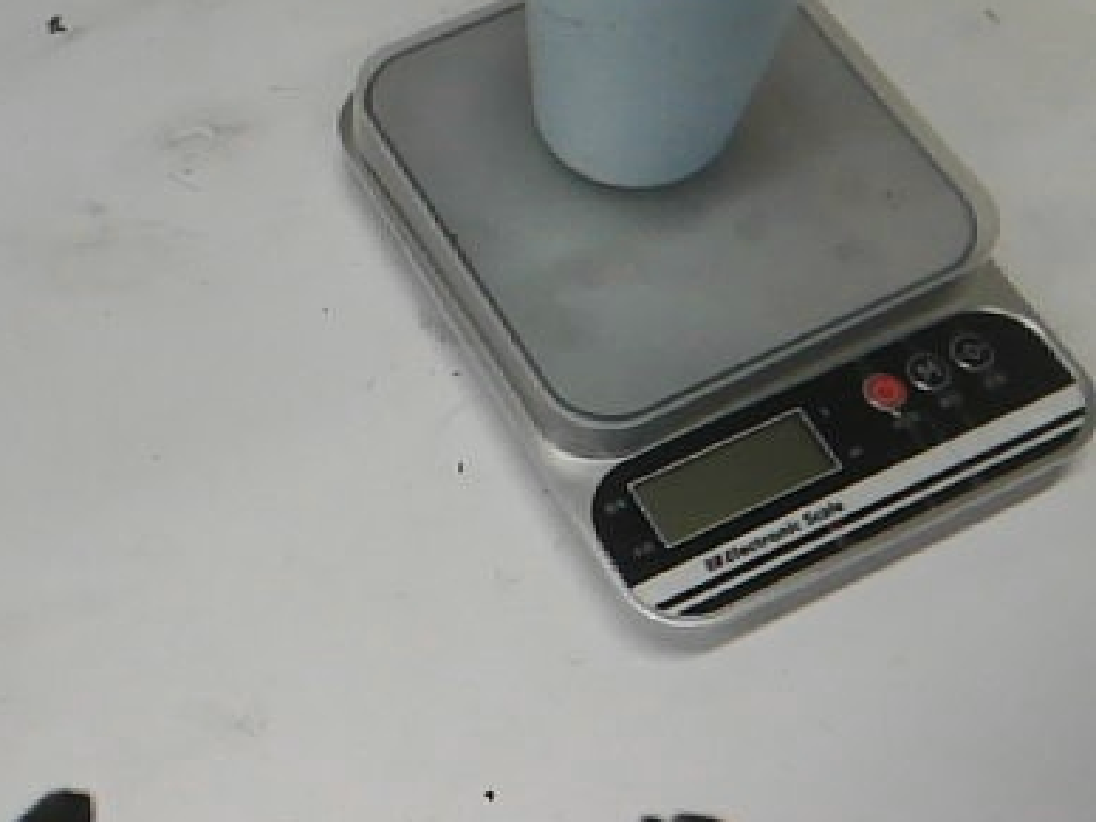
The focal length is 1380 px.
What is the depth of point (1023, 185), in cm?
43.7
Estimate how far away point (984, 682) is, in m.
0.366
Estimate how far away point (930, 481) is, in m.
0.371
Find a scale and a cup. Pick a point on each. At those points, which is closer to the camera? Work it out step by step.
Scale: at (769, 371), depth ≈ 37.2 cm
Cup: at (651, 60), depth ≈ 33.5 cm
Depths: 33.5 < 37.2
Closer to the camera: cup
